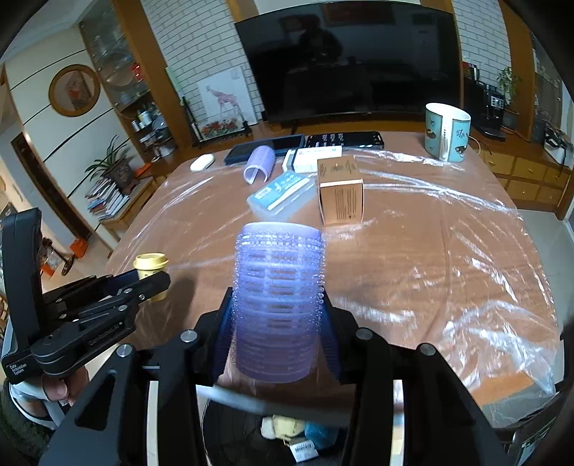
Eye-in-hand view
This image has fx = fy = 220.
[INFO] the dark television screen at (351, 60)–the purple hair roller at (277, 300) distance (cm): 129
[INFO] pixel (158, 128)–pixel (130, 126) distance (cm): 36
[INFO] pixel (389, 211)–pixel (115, 103) distance (cm): 225
[INFO] pixel (463, 271)–pixel (142, 235) distance (cm): 47
[INFO] pixel (115, 103) range from camera (cm): 129
[INFO] distance camera to the dark television screen at (351, 60) (cm): 82
[INFO] depth to the purple hair roller at (277, 300) (cm): 9
[INFO] lens-to-pixel (463, 271) distance (cm): 16
